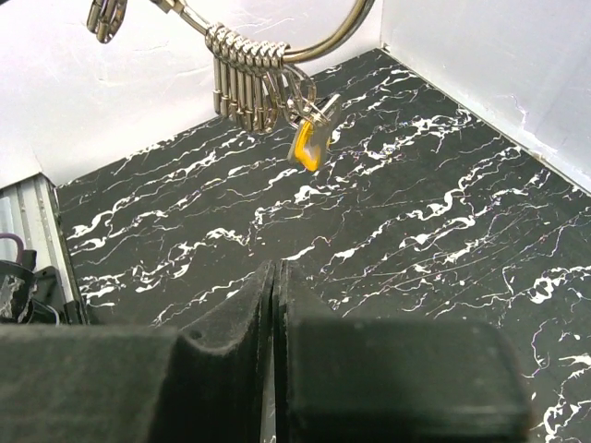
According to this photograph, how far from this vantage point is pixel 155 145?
66.6 centimetres

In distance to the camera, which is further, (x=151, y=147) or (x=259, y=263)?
(x=151, y=147)

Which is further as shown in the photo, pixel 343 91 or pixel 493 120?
pixel 343 91

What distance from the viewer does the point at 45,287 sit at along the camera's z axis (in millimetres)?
496

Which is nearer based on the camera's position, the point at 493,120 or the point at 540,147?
the point at 540,147

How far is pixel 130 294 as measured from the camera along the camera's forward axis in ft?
1.634

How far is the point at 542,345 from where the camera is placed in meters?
0.419

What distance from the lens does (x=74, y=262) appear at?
0.536m

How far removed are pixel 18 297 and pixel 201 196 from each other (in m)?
0.279

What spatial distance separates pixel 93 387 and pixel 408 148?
0.635 metres

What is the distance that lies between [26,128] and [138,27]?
24.3 cm

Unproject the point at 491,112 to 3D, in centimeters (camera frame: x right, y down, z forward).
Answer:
(34.5, -19.9, 63.6)

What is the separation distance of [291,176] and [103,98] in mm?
340

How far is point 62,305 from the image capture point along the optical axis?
0.485 m

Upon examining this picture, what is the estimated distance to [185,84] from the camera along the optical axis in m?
0.654

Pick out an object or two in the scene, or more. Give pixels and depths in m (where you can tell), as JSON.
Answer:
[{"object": "black white-veined marble tabletop", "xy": [416, 232], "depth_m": 0.519}, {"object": "brass-yellow key", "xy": [309, 149]}]

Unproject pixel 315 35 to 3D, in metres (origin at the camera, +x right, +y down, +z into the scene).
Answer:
(0.038, -0.379, 0.723)

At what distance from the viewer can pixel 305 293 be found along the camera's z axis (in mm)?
103
